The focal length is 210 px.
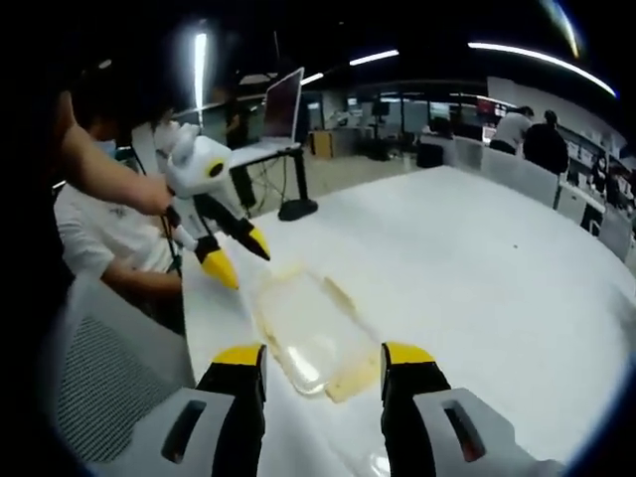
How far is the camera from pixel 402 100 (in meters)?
3.551

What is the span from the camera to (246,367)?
76mm

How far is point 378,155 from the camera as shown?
449.1 centimetres

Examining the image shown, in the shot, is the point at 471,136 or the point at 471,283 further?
the point at 471,136

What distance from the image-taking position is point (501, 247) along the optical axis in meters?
0.320

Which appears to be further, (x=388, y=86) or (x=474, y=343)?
(x=388, y=86)

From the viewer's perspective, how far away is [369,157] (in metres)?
4.640

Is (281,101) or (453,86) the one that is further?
(453,86)

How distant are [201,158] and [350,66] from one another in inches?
215.53

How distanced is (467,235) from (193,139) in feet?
1.667

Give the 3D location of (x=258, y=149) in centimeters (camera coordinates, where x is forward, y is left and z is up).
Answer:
(62.2, 20.4, 31.4)

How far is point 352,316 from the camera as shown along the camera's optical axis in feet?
0.816

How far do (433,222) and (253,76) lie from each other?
5178 millimetres

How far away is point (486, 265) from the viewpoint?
287 millimetres

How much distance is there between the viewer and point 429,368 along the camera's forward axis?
70mm

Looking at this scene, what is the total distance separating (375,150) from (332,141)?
1.032m

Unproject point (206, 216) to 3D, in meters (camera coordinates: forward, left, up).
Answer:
(0.263, 0.161, 0.041)
